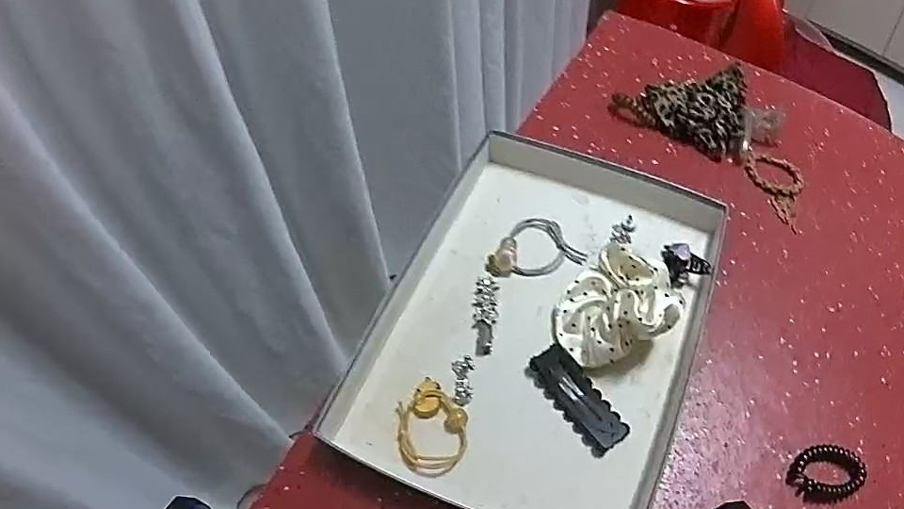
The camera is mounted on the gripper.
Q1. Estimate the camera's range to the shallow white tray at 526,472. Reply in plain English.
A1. It's 359 millimeters away.

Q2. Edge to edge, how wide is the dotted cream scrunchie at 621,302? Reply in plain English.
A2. 82 millimeters, roughly.

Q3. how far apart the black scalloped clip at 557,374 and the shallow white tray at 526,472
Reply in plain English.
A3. It comes to 68 millimeters.

